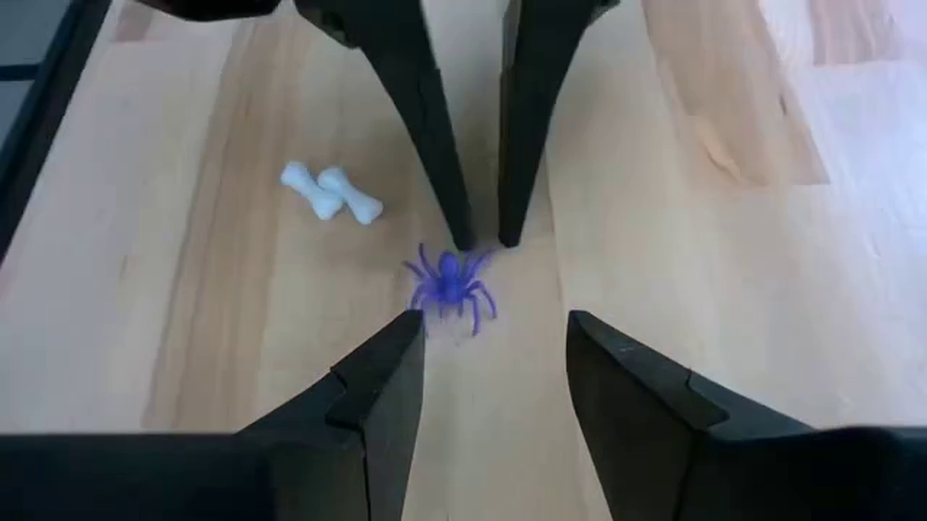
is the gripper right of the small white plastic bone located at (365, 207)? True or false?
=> True.
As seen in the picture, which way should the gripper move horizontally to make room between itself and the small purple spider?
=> right
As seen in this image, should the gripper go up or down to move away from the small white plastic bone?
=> down
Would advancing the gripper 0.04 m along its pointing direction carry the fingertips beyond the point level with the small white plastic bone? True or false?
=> False.
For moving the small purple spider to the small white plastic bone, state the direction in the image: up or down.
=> up
